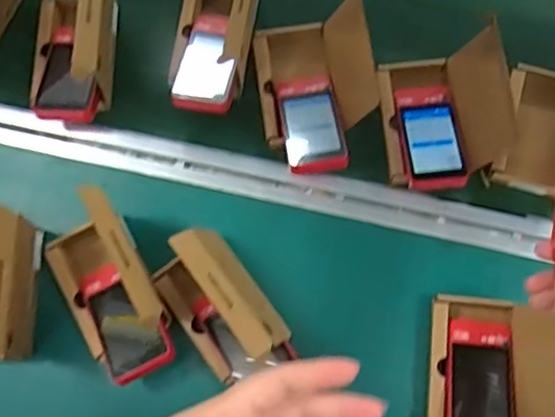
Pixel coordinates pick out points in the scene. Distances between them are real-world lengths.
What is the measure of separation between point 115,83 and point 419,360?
46.0 cm

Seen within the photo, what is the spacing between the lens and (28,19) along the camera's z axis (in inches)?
30.29

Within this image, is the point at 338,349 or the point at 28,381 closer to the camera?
the point at 338,349

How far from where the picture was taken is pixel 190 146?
0.715 meters

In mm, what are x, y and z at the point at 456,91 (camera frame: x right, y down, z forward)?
(198, -130, 669)

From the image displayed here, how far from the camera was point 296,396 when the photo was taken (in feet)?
1.127

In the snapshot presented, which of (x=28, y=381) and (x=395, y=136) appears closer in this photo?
(x=395, y=136)

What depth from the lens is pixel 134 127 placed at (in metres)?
0.729

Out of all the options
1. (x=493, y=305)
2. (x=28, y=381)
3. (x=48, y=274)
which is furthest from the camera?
(x=28, y=381)

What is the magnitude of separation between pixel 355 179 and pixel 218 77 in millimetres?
200

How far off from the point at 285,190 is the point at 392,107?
0.152 m

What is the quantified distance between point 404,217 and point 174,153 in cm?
27.0

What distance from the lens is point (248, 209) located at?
0.695m

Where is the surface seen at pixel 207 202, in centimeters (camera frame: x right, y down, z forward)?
(-7.7, -0.7, 69.6)

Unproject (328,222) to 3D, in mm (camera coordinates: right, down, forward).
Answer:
(57, 15, 690)

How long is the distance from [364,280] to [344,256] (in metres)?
0.034

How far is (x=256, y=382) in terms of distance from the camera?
0.338 metres

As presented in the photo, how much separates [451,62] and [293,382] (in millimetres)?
465

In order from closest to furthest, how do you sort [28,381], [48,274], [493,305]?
[493,305], [48,274], [28,381]

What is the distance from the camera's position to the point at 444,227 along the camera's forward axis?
68.0 cm

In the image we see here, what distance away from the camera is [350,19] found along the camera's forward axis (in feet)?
2.157

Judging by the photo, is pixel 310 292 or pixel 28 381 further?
pixel 28 381

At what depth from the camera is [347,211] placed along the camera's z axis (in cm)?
68.8
